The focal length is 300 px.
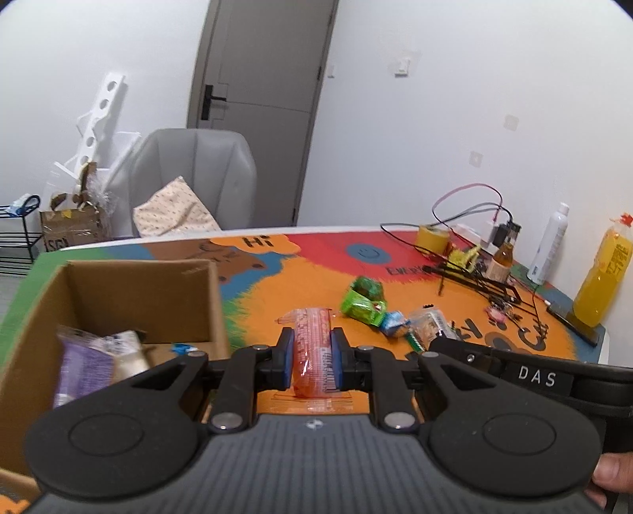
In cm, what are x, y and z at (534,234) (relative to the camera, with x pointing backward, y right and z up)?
(-74.6, 70.4, 9.6)

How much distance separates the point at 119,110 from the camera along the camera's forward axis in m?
1.337

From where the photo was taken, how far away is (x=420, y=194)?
1.183 m

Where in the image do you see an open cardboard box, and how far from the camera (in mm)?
(138, 292), 243 mm

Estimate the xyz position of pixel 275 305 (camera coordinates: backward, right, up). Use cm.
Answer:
(-39.3, -5.1, -5.5)

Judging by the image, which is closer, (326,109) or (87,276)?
(87,276)

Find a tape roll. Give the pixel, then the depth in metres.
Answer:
(433, 237), 0.643 metres

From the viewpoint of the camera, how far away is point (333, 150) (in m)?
1.777

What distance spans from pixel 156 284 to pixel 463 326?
1.402ft

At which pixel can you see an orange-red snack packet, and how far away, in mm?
(312, 348), 135 mm

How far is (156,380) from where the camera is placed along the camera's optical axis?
0.256 feet

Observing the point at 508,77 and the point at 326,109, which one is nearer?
the point at 508,77

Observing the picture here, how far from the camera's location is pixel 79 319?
22.6cm

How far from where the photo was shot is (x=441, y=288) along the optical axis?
0.502m

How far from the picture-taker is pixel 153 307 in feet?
0.835

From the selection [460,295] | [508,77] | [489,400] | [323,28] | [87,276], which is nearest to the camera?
[489,400]

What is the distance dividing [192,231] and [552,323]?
1.104m

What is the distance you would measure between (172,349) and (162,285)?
73mm

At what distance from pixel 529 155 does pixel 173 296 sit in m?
1.027

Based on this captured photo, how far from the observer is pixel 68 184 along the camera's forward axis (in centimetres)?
119.7

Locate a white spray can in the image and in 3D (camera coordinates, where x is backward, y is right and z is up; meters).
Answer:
(550,243), at (-0.607, 0.638, 0.057)

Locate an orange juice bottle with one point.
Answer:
(603, 272)

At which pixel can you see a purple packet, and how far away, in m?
(80, 365), 0.155 m
